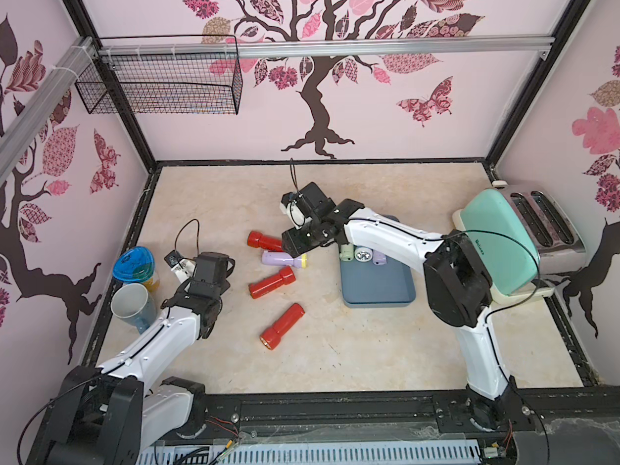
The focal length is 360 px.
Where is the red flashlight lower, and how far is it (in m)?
(269, 340), 0.822 m
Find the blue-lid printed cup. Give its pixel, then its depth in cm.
(135, 264), 87.9 cm
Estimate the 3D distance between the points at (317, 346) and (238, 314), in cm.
21.4
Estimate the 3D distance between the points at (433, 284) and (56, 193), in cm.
81.7
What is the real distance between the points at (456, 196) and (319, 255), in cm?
51.1
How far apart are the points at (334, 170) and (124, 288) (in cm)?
71.5
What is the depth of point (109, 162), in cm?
102.9
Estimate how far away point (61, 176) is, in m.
0.82
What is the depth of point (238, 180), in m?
1.20
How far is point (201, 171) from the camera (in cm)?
122.4
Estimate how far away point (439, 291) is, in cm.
54.0
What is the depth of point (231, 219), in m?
1.09
